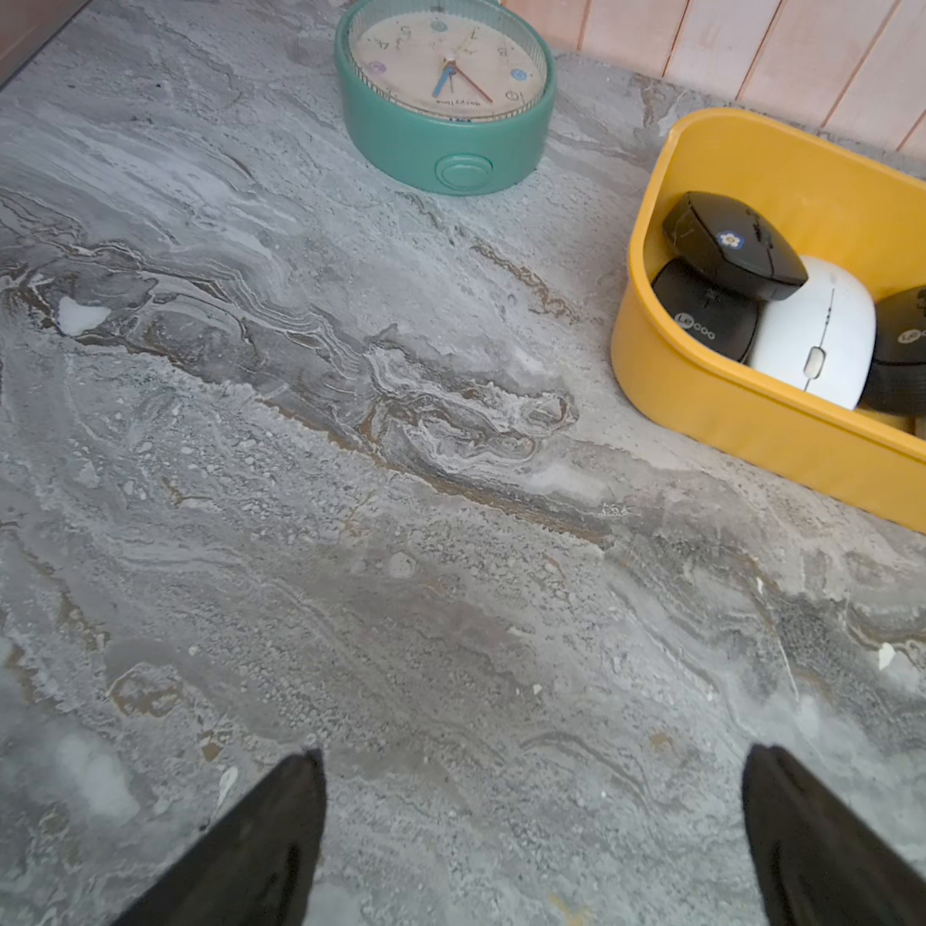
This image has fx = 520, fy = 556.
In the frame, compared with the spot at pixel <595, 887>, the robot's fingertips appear higher.
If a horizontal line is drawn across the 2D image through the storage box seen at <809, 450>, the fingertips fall below it.
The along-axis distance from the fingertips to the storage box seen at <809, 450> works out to 5.7 inches.
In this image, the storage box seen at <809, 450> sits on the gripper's right.
